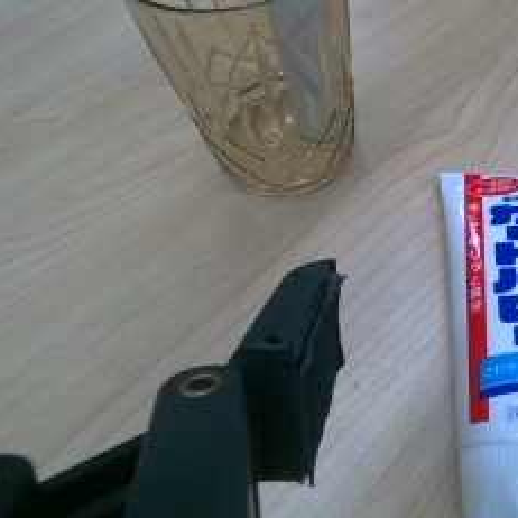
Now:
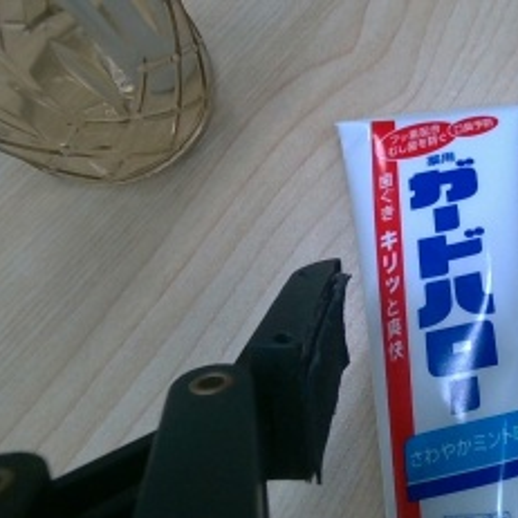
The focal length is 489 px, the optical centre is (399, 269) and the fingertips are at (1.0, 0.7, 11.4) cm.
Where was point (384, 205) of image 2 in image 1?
[472, 221]
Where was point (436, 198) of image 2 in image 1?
[508, 220]
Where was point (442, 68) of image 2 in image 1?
[512, 151]
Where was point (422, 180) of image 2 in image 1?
[499, 209]
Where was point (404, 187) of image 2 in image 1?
[486, 212]
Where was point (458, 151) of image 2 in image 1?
out of view
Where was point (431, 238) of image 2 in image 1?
[504, 243]
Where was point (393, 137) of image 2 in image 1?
[480, 183]
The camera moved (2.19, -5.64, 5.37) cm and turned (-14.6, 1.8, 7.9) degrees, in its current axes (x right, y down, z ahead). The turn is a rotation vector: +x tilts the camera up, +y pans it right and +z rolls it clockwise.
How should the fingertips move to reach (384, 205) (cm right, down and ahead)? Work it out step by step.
Same point in image 1: (472, 221)
Lens distortion: small
With the camera's turn undone = (472, 221) rotated by (14.6, -1.8, -7.9) degrees = (444, 81)
Disparity in y = 81 - 205 = -124 px
Pixels from centre = 81 - 269 = -188 px
Depth = (focal length · move down - pixels from centre · move ahead) / disparity = (489 · (-5.64) - (-188) · 5.37) / (-124) = (-2757.96 - (-1009.56)) / (-124) = -1748.4 / (-124) = 14.1 cm
Right of the camera = (x - centre x) · depth / focal length = (384 - 399) · 14.1 / 489 = -0.4 cm
Down from the camera = (y - centre y) · depth / focal length = (205 - 269) · 14.1 / 489 = -1.8 cm
From the fingertips = (right, down, depth) - fingertips = (-0.4, -1.8, 14.1) - (1.0, 0.7, 11.4) = (-1.4, -2.5, 2.7) cm
Between the fingers? no
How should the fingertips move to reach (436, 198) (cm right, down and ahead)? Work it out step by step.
Same point in image 1: (508, 220)
Lens distortion: small
With the camera's turn undone = (508, 220) rotated by (14.6, -1.8, -7.9) degrees = (481, 74)
Disparity in y = 74 - 198 = -124 px
Pixels from centre = 74 - 269 = -195 px
Depth = (focal length · move down - pixels from centre · move ahead) / disparity = (489 · (-5.64) - (-195) · 5.37) / (-124) = (-2757.96 - (-1047.15)) / (-124) = -1710.81 / (-124) = 13.8 cm
Right of the camera = (x - centre x) · depth / focal length = (436 - 399) · 13.8 / 489 = 1.0 cm
Down from the camera = (y - centre y) · depth / focal length = (198 - 269) · 13.8 / 489 = -2.0 cm
From the fingertips = (right, down, depth) - fingertips = (1.0, -2.0, 13.8) - (1.0, 0.7, 11.4) = (0.0, -2.7, 2.4) cm
Between the fingers? no
